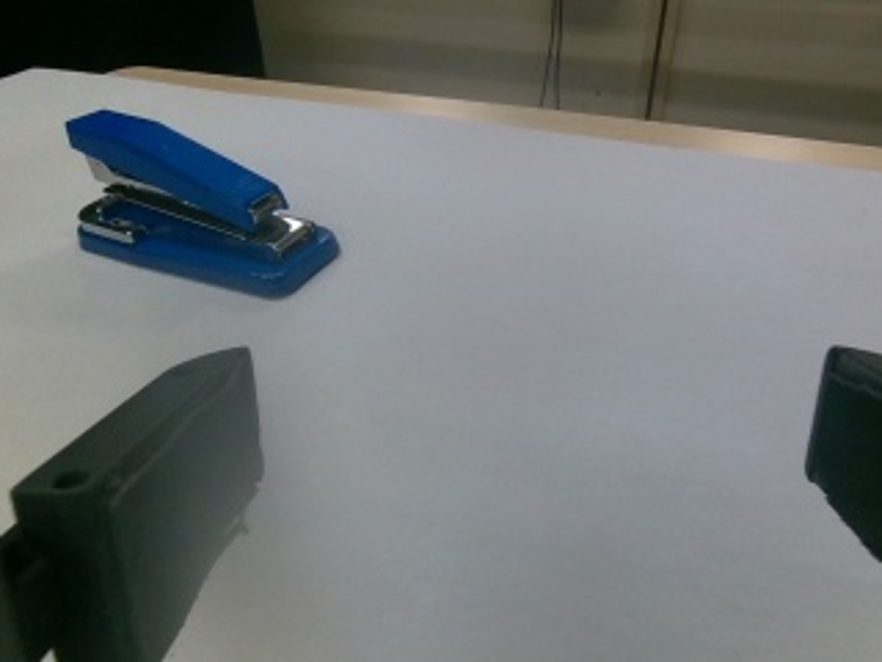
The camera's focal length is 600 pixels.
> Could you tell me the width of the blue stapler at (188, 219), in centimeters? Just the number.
5.8
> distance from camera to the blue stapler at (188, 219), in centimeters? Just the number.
27.4
